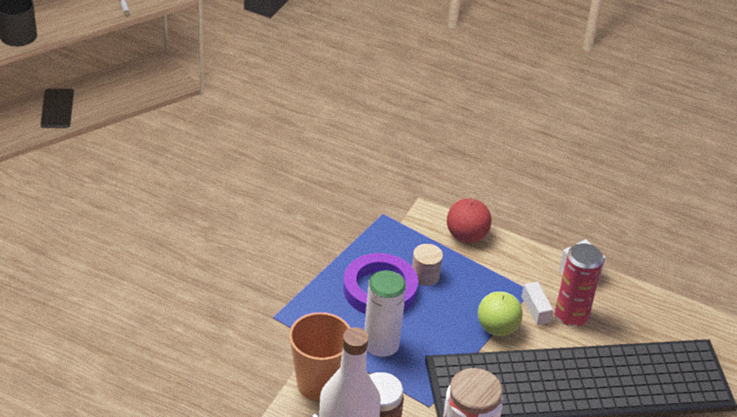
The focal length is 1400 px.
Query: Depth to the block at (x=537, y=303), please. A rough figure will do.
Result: 2.1 m
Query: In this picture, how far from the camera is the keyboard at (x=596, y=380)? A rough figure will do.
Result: 2.0 m
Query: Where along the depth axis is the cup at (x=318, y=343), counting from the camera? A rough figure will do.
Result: 2.0 m
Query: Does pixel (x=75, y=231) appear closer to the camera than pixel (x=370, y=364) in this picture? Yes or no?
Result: no
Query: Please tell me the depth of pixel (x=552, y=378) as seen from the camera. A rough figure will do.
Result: 2.0 m
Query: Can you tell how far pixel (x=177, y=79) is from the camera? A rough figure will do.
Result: 3.6 m
